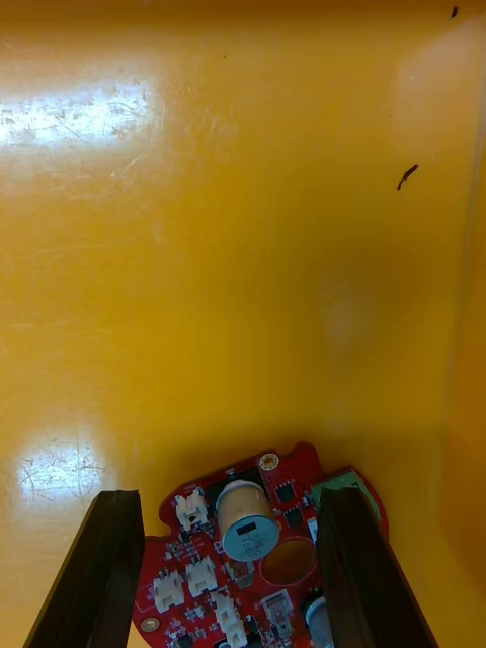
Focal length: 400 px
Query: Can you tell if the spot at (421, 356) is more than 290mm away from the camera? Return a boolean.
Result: false
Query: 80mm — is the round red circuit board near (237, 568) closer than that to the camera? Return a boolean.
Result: false
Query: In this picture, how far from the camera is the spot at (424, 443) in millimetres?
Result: I'd say 130mm.
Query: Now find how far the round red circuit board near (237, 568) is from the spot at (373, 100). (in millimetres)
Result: About 141mm apart.
